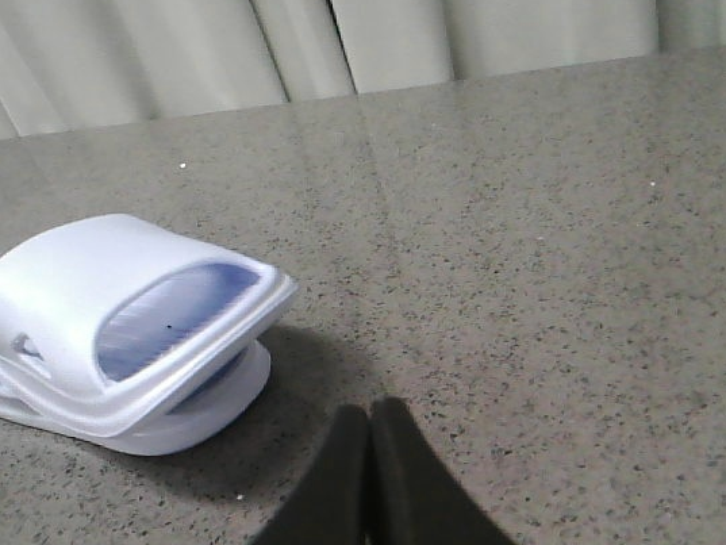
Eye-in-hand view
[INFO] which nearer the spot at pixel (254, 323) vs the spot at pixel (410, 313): The spot at pixel (254, 323).
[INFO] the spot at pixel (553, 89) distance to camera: 52.2 centimetres.
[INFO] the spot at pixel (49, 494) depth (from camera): 30.1 centimetres.
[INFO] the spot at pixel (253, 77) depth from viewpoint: 66.0 centimetres.
